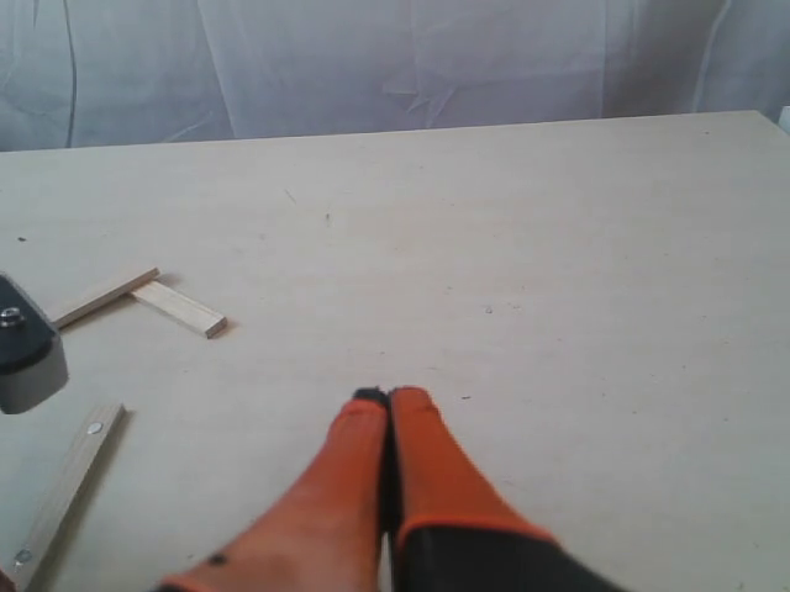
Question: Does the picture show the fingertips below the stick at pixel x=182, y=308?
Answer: Yes.

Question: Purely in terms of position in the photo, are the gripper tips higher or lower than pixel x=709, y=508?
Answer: Higher.

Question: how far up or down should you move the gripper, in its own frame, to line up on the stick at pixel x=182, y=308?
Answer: 3.9 inches down.

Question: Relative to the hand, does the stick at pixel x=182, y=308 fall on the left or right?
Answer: Left.

